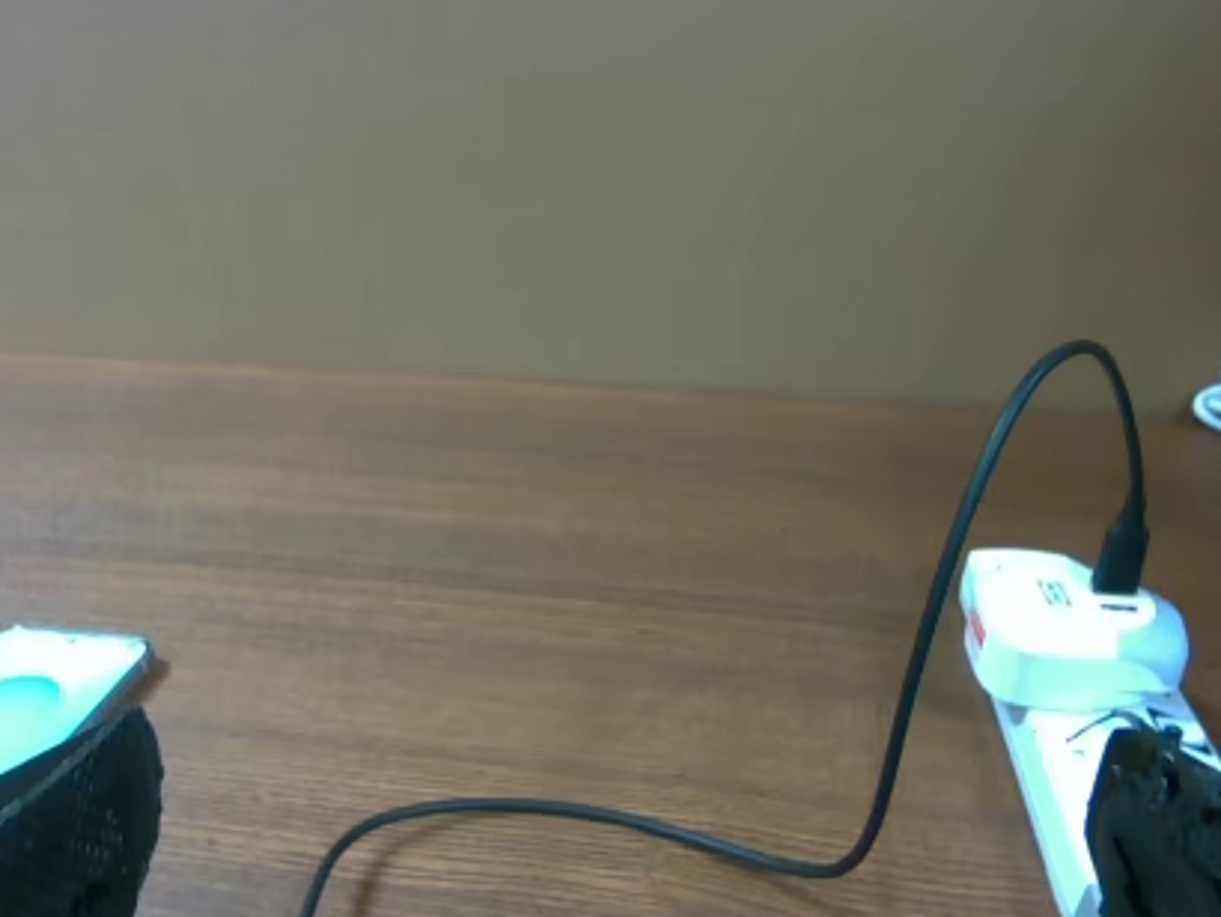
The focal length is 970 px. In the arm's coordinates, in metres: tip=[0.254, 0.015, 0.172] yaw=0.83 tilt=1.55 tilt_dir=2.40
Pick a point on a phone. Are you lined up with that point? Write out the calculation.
Phone: at (46, 677)
Going straight down, the gripper lands: below the image
Gap right in the image ≈ -0.216 m
Gap up in the image ≈ 0.216 m
Image right, in the arm's axes = (cos(yaw), sin(yaw)) = (cos(0.83), sin(0.83)) = (0.675, 0.738)
Image up, in the arm's axes = (-sin(yaw), cos(yaw)) = (-0.738, 0.675)
Move = gap right × image right + gap up × image up = -0.216 × (0.675, 0.738) + 0.216 × (-0.738, 0.675) = (-0.305, -0.014) m
Goal = tip + move = (0.254, 0.015) + (-0.305, -0.014) = (-0.051, 0.001) m
Distance to move = √((-0.305)² + (-0.014)²) = 0.305 m
Lined up (within 0.02 m)? 0.305 ≥ 0.02, so no
